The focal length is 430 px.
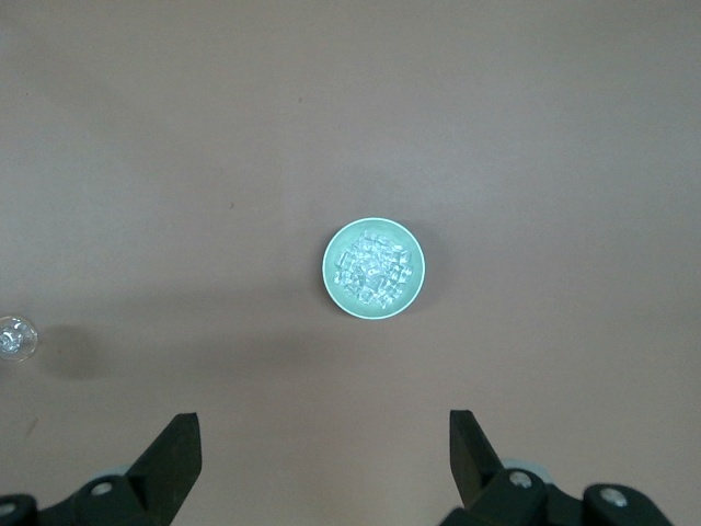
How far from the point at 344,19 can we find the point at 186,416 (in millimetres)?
590

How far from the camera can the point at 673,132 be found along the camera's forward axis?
597 millimetres

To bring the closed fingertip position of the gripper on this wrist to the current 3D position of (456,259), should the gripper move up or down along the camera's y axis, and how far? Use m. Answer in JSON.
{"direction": "up", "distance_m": 0.068}

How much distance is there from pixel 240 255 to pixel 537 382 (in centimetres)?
47.9

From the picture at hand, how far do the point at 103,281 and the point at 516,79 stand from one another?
0.660 meters

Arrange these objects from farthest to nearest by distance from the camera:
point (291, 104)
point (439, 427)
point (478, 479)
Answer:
point (439, 427) → point (291, 104) → point (478, 479)

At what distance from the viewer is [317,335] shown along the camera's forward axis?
2.050 ft

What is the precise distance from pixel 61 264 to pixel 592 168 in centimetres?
78.1

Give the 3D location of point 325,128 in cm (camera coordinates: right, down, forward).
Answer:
(-3.8, -19.2, 59.8)

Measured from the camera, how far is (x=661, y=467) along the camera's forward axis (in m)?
0.646

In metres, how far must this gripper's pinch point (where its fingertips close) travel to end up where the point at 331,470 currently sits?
0.545

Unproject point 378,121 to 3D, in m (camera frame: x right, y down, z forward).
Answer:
(0.036, -0.202, 0.597)

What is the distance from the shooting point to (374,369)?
63.0 cm

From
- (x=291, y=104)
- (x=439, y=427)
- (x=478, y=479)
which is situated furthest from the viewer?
(x=439, y=427)

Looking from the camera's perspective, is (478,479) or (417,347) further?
(417,347)

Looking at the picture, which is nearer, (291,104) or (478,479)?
(478,479)

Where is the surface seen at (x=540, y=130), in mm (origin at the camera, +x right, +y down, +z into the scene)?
(266, -190, 598)

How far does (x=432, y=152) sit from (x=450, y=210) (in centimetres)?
8.7

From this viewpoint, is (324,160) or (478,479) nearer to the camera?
(478,479)

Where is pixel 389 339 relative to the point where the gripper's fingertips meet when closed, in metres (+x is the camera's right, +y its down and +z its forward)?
(0.064, 0.050, 0.462)

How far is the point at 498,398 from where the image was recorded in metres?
0.634

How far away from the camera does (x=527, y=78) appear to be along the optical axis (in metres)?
0.591

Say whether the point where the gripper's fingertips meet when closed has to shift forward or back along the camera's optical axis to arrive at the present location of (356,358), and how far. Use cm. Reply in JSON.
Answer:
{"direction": "forward", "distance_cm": 46.4}

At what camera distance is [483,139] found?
0.599 m

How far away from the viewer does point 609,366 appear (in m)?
0.630

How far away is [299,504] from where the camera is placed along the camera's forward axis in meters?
0.650

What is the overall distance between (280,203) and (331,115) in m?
0.142
